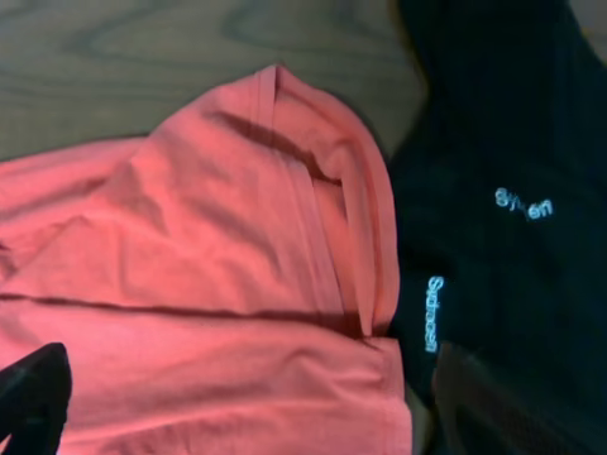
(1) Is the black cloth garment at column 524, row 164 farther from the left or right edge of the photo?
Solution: left
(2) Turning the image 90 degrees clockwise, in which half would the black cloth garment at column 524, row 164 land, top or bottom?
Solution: bottom
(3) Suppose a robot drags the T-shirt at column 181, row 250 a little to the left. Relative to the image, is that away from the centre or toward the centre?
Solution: away from the centre
